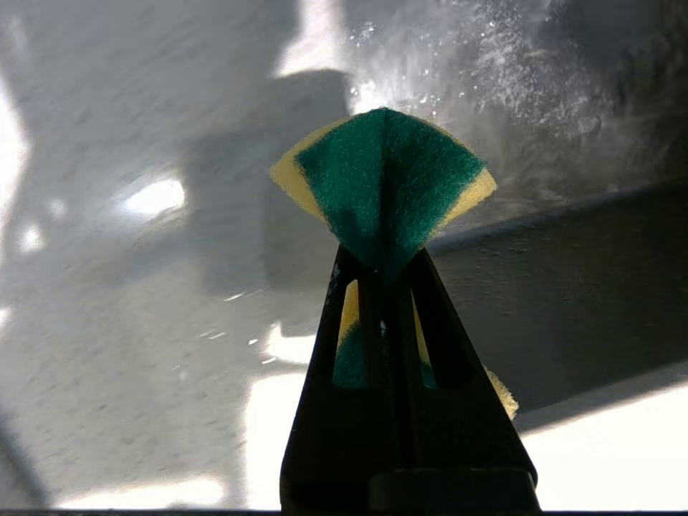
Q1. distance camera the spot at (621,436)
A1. It's 9.6 in away.

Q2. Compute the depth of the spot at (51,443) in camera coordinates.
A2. About 6.8 in.

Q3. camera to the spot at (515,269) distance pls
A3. Roughly 14.5 in from the viewpoint.

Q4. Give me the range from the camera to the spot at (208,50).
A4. 5.6 in, roughly.

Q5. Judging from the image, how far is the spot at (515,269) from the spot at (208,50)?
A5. approx 11.7 in

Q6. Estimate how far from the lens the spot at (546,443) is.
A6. Looks like 9.3 in.

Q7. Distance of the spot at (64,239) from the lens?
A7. About 5.9 in from the camera.

